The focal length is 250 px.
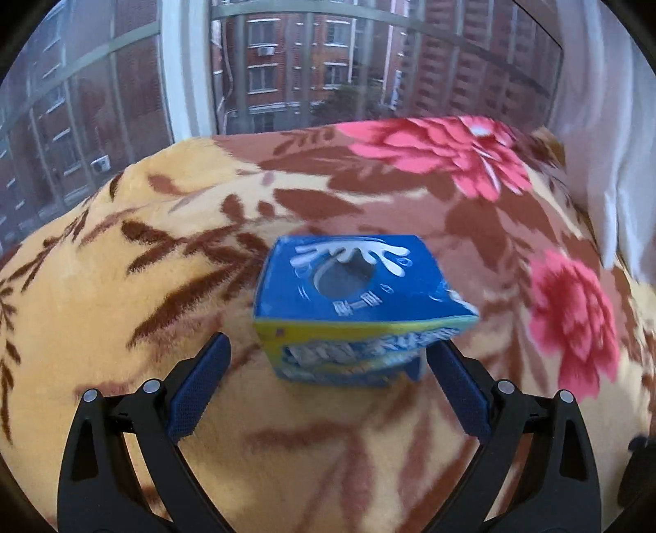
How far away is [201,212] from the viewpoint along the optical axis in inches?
7.64

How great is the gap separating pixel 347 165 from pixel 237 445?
0.267m

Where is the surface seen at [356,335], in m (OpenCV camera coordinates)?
(0.009, 0.025, 0.088)

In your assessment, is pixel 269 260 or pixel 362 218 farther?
pixel 362 218

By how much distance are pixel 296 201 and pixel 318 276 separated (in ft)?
0.427

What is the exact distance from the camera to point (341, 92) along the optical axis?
14.91 inches

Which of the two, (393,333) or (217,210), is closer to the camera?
(393,333)

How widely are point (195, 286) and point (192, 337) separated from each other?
0.037 m

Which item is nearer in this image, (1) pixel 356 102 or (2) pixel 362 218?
(2) pixel 362 218

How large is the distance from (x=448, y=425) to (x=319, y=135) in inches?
13.16

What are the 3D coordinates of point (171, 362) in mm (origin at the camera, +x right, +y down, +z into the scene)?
(-88, 53, 113)

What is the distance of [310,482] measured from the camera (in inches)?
3.27

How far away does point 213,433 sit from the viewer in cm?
9.2

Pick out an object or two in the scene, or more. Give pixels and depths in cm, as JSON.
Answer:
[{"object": "blue carton", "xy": [357, 304], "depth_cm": 9.1}, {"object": "bed", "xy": [123, 263], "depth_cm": 15.1}]

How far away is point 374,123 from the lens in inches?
12.82

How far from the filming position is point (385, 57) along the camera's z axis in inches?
13.46

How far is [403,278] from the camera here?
102 millimetres

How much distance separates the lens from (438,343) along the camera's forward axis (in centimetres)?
9.8
